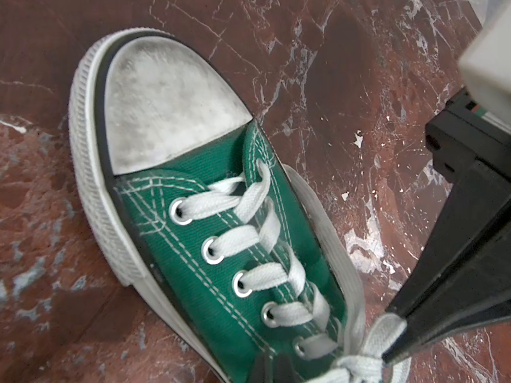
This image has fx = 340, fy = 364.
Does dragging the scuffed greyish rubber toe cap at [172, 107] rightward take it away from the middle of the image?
No
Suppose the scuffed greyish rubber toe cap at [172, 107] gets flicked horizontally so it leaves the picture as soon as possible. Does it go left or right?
Left
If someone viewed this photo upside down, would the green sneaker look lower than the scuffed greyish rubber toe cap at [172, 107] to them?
No
